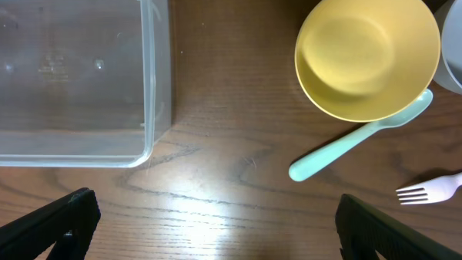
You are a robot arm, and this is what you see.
Should a person facing the camera turn left to look at the yellow bowl at (366, 52)? Answer: yes
If the camera had to dodge the yellow bowl at (366, 52), which way should it dodge, right or left? Answer: left
